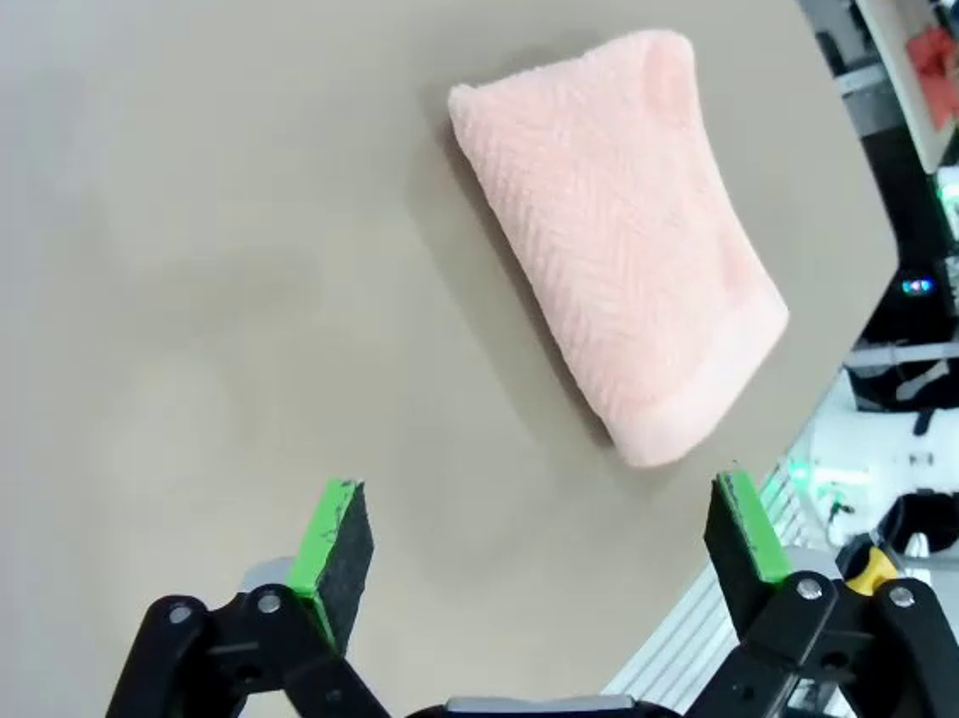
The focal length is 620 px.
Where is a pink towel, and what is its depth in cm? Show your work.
Location: (586, 148)
Edge pixels: (563, 64), (700, 440)
Size in pixels = sqrt((700 - 563)^2 + (440 - 64)^2) = 400 px
True size: about 25.0 cm
Distance = focal length * true size / size in pixels = 620 * 25.0 / 400 = 38.8 cm
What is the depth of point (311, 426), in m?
0.295
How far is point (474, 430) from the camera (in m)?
0.353
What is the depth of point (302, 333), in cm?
29.9
